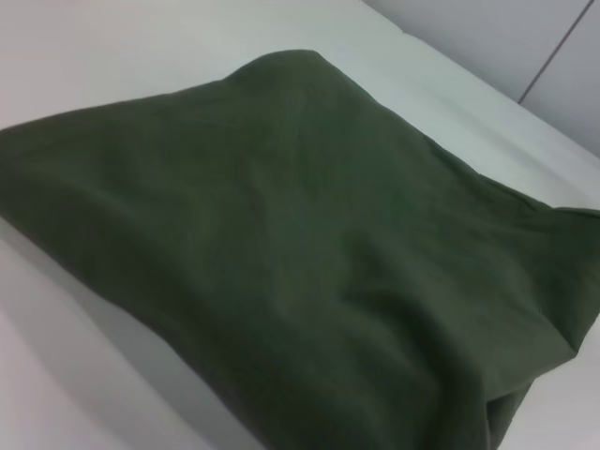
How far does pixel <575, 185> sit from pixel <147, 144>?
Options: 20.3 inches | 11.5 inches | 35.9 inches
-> 20.3 inches
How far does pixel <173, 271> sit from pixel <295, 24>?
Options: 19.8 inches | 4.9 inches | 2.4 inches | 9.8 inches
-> 19.8 inches
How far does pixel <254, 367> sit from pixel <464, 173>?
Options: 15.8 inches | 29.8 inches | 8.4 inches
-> 8.4 inches
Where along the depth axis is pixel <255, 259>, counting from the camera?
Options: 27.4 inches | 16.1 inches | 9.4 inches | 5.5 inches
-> 9.4 inches
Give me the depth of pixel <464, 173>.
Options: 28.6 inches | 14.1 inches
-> 14.1 inches
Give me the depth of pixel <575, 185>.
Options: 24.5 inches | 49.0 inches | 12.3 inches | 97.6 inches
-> 24.5 inches
